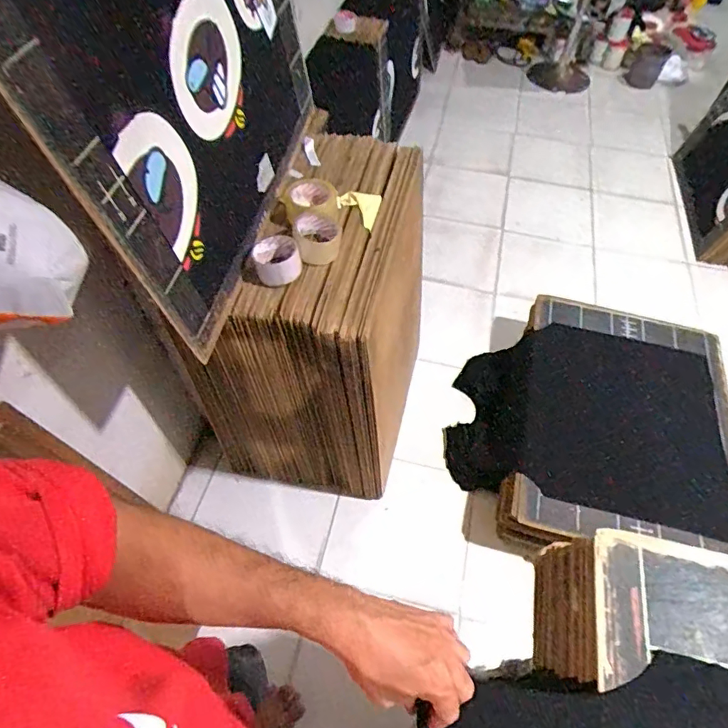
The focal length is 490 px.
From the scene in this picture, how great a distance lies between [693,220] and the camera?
7.706ft

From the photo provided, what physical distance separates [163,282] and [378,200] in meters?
0.530

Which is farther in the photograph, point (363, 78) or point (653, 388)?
point (363, 78)

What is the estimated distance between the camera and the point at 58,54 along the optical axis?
0.545 metres

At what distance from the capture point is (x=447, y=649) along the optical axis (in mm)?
428

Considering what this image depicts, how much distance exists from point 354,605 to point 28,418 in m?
0.720

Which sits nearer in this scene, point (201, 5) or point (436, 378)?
point (201, 5)

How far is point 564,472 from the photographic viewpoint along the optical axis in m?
1.507

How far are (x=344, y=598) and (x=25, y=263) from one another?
19.08 inches

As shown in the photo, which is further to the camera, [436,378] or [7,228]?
[436,378]

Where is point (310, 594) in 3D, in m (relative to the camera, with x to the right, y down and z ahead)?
(-0.045, 0.192, 0.407)

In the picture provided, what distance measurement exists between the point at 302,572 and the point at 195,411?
3.304ft

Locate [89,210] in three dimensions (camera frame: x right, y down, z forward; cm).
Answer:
(-31.5, -17.7, 56.3)

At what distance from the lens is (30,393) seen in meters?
0.867

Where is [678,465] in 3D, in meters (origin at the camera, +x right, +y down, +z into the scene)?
(0.916, 0.297, 1.426)

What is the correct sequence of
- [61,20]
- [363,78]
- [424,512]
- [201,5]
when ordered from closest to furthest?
[61,20], [201,5], [424,512], [363,78]

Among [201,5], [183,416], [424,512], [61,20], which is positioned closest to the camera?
[61,20]

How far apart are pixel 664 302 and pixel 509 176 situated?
38.29 inches

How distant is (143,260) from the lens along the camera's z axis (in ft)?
2.128

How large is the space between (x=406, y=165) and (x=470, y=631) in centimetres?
122.0

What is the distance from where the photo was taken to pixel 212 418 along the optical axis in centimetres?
133.2

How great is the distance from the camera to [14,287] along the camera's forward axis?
539mm

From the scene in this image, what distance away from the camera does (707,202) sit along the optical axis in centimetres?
236.0
